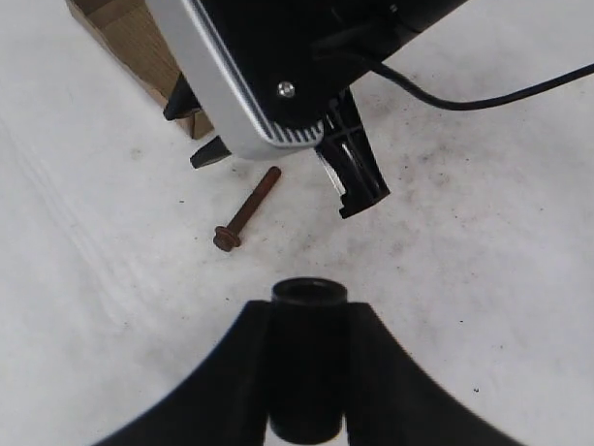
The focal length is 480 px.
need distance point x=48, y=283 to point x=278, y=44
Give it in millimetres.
Roughly 239 millimetres.

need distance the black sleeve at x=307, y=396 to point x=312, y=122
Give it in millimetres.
Roughly 88 millimetres.

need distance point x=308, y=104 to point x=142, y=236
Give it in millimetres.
Roughly 206 millimetres.

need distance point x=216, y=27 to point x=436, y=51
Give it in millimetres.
Roughly 344 millimetres.

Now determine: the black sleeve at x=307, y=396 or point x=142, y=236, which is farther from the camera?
Farther: point x=142, y=236

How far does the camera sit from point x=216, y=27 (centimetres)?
12.9 centimetres, roughly.

